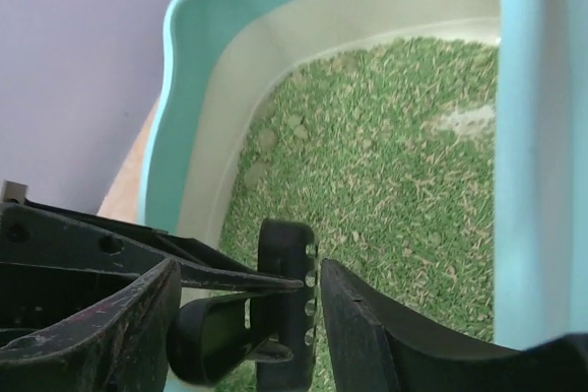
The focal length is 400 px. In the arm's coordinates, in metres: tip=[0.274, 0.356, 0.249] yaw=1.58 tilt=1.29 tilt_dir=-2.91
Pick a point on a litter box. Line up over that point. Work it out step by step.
Litter box: pixel (239, 28)
Spot straight below the gripper: (415, 313)
Error right in the picture ≈ -0.114 m
Error up in the picture ≈ 0.278 m
Picture right, in the arm's axes = (cos(yaw), sin(yaw)) = (cos(1.58), sin(1.58)) = (-0.009, 1.000)
Picture up, in the arm's axes = (-sin(yaw), cos(yaw)) = (-1.000, -0.009)
Move = error right × picture right + error up × picture up = -0.114 × (-0.009, 1.000) + 0.278 × (-1.000, -0.009) = (-0.277, -0.117) m
Target = tip + move = (0.274, 0.356) + (-0.277, -0.117) = (-0.003, 0.239) m
Distance to move = √((-0.277)² + (-0.117)²) = 0.301 m
Lined up already (within 0.02 m)? 0.301 ≥ 0.02, so no
